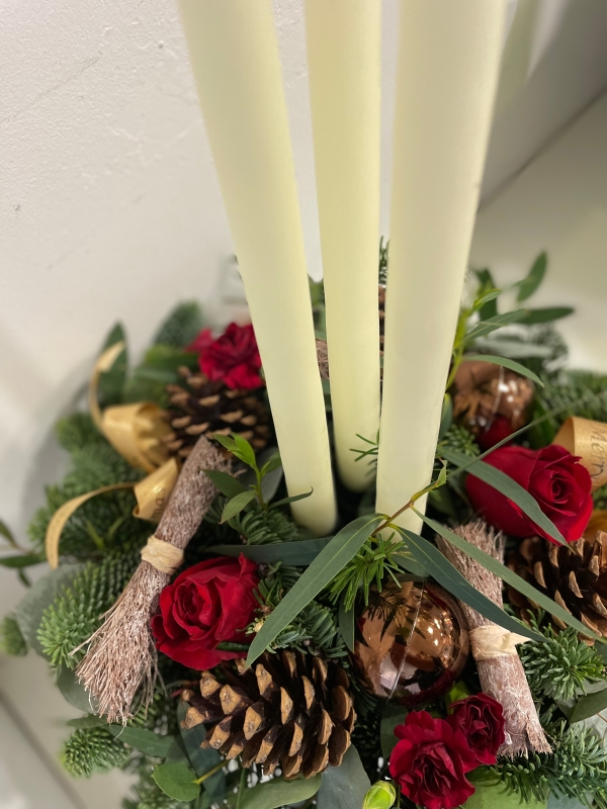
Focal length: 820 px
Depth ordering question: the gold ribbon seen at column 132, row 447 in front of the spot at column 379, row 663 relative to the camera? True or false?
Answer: False.
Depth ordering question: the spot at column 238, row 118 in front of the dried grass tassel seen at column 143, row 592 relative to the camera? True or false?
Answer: True.
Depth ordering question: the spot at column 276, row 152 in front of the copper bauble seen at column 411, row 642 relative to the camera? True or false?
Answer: True.
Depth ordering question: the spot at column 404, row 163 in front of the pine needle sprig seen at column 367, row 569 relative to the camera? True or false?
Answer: True.
